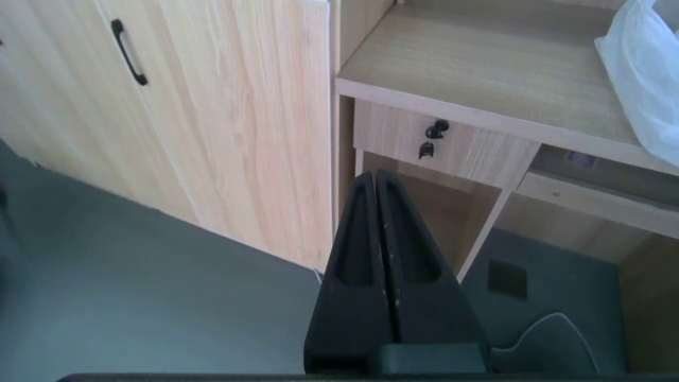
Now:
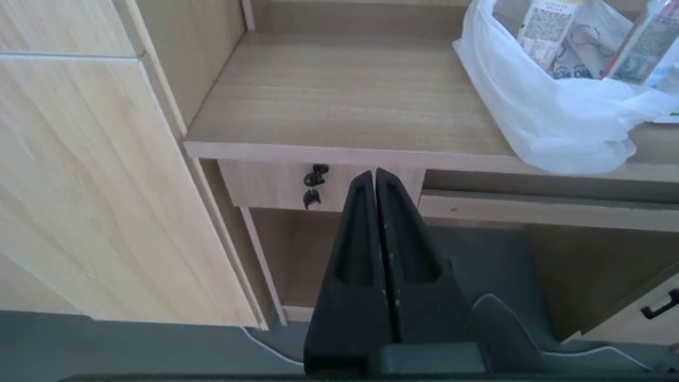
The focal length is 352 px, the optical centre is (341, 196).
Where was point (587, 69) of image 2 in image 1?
out of view
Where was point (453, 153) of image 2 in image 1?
[573, 131]
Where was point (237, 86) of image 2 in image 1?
[383, 45]
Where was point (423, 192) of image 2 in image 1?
[530, 170]
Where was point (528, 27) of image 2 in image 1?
out of view
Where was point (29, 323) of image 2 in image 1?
[155, 219]
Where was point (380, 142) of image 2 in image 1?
[504, 109]
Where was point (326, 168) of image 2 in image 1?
[446, 125]
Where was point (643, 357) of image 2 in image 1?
out of view
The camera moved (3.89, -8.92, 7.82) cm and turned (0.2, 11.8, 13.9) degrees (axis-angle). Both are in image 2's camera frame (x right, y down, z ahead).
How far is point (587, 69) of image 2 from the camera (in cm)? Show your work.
In image 1: out of view, so can't triangulate
Depth by eye ≈ 53.8 cm
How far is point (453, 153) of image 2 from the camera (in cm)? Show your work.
In image 1: (573, 131)
Lens distortion: small
Without the rotation = (573, 131) rotated by (-0.2, -11.8, -13.9) degrees = (462, 98)
Disparity in y = 98 - 153 = -55 px
Pixels from centre = 98 - 196 = -98 px
Depth = (focal length * move down - pixels from centre * move ahead) / disparity = (352 * (-8.92) - (-98) * 7.82) / (-55) = (-3139.84 - (-766.36)) / (-55) = -2373.48 / (-55) = 43.2 cm
